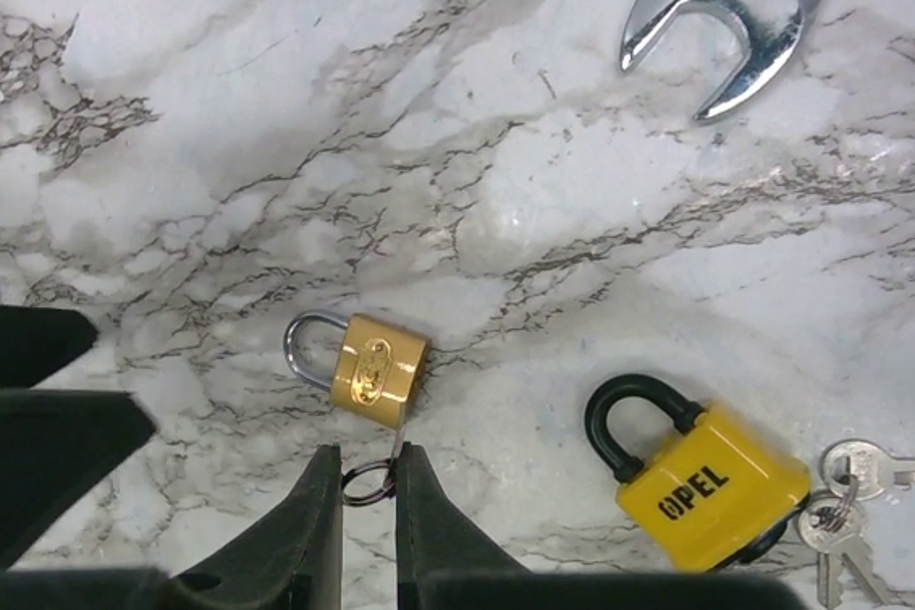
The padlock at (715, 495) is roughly 0.045 m across.
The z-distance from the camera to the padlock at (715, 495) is 0.189 m.
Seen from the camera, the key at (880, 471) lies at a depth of 0.197 m.
